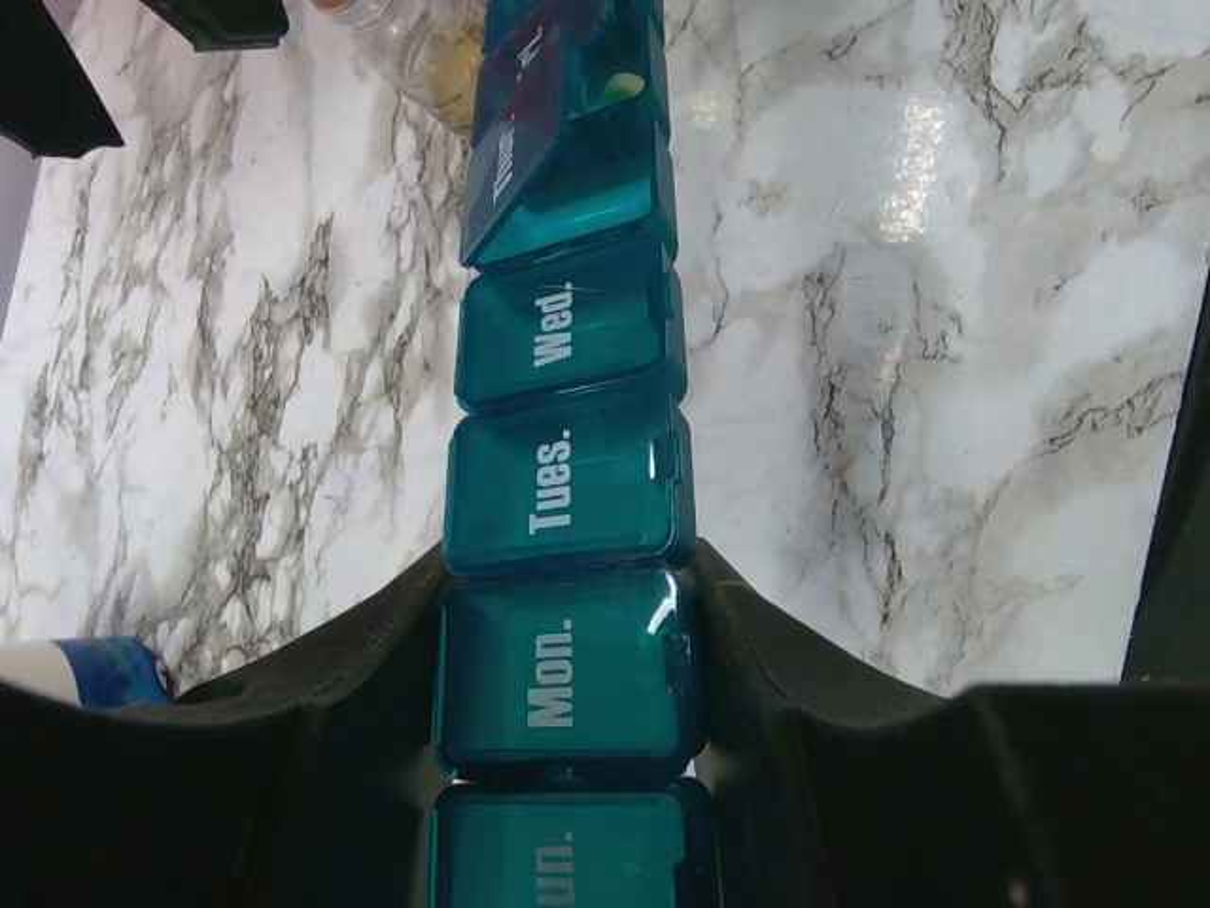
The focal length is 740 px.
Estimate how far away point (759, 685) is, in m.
0.08
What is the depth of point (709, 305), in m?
0.28
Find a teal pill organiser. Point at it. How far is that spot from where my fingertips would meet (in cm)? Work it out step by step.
Where the fingertips would meet: pixel (578, 556), depth ≈ 14.9 cm
Teal pill organiser: pixel (564, 326), depth ≈ 12.4 cm
Forward = object depth - fingertip depth = 12.4 - 14.9 = -2.5 cm
Right of the fingertips ≈ -0.1 cm
Down from the fingertips ≈ -4.1 cm
Distance = √(forward² + right² + down²) = √((-2.5)² + (-0.1)² + (-4.1)²) = 4.8 cm
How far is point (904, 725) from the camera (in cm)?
4.2
